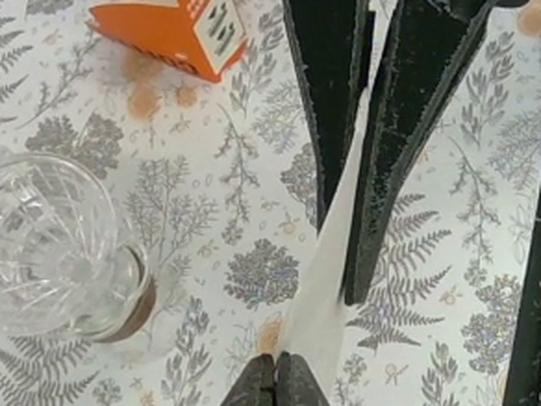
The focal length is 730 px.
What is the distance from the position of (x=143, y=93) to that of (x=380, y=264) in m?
0.26

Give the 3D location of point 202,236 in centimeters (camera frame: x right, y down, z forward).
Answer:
(-5.7, 2.9, 61.8)

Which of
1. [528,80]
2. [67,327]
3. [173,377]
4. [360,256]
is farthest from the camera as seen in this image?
[528,80]

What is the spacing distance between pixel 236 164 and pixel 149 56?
0.435 ft

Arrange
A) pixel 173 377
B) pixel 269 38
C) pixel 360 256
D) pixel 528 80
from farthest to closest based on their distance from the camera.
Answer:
pixel 269 38 > pixel 528 80 > pixel 173 377 > pixel 360 256

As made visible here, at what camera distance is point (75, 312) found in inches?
15.81

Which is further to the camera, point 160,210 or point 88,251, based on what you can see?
point 160,210

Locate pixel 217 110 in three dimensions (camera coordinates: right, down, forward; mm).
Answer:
(-46, -80, 654)

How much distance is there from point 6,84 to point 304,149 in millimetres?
288

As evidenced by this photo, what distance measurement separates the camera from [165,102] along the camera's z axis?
0.66 meters

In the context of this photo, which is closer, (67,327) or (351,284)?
(351,284)

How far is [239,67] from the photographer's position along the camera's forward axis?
664 millimetres

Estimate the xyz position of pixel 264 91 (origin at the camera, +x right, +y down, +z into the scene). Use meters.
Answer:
(-0.006, -0.096, 0.654)

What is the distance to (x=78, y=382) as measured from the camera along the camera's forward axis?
591 mm

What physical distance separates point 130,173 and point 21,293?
0.25 meters

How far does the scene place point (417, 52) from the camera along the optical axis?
0.448 ft

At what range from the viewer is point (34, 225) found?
0.42 metres

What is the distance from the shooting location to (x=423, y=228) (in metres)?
0.59

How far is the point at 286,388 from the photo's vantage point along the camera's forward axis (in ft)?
0.39

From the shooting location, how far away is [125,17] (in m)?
0.59

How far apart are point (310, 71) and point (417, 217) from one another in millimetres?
471

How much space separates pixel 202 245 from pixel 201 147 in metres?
0.09

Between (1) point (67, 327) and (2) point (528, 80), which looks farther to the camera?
(2) point (528, 80)
